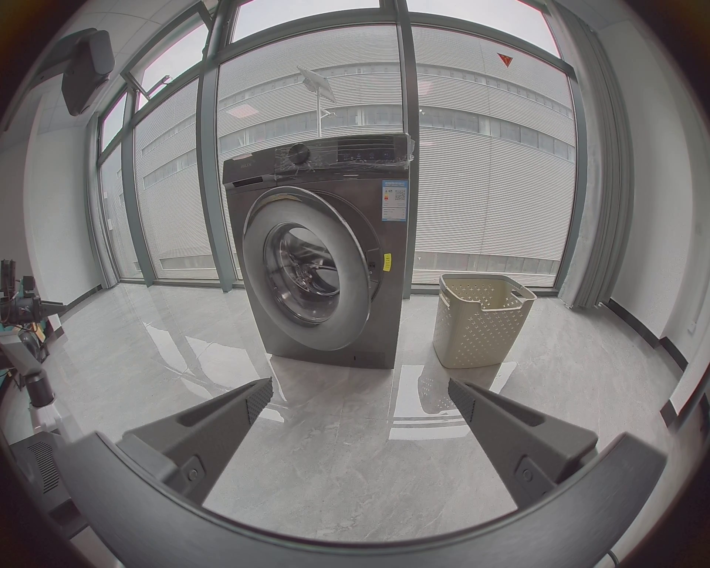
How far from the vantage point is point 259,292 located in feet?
2.21

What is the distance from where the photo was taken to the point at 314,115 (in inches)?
38.57

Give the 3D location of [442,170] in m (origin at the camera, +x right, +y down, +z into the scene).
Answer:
(0.531, -0.699, 1.021)

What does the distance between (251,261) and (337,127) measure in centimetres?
102.7

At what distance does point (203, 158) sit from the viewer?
1026 mm

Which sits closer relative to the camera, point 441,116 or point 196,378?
point 196,378

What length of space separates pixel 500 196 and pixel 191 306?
2.45 metres

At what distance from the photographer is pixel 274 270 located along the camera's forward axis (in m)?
0.64

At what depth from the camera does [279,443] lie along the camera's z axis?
1.576ft

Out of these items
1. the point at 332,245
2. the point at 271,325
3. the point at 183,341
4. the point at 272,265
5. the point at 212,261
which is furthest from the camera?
the point at 212,261

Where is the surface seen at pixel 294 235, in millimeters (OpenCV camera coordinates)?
(-194, -154, 582)

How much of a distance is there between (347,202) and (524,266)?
1.54m

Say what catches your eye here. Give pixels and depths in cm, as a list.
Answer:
- machine [318,259]: 61.0 cm

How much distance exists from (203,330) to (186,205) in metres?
1.22

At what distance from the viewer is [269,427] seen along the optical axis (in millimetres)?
527

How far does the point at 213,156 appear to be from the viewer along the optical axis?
43.65 inches

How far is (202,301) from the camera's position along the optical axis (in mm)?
1340
